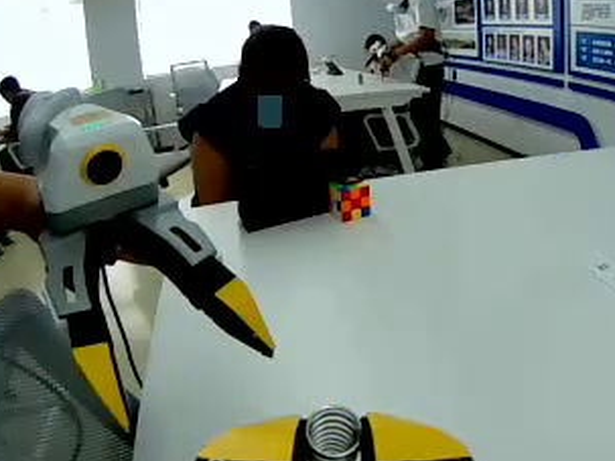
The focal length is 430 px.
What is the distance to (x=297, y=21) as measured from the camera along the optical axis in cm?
432.5

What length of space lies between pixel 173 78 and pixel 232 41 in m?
0.762

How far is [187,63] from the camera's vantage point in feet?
14.271

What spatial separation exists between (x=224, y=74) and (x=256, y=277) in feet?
14.350

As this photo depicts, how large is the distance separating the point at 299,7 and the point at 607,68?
3.307 m

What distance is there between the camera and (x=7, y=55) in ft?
12.762

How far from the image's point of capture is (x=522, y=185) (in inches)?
31.00

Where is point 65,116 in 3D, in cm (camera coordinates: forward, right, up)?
(22.2, -14.6, 6.6)

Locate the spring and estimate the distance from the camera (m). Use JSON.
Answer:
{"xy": [331, 437], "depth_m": 0.111}

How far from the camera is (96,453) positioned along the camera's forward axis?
321 mm

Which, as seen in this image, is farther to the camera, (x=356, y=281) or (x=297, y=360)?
(x=356, y=281)

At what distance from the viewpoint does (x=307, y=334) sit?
0.462 metres

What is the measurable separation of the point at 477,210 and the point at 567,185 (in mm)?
247

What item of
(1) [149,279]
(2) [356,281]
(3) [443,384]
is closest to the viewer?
(3) [443,384]

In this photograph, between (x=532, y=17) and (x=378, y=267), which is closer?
(x=378, y=267)

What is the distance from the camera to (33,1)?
3.721m

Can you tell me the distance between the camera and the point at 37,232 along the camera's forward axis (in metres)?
0.284

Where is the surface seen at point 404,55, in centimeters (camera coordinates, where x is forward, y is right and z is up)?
(251.6, 60.9, 110.9)
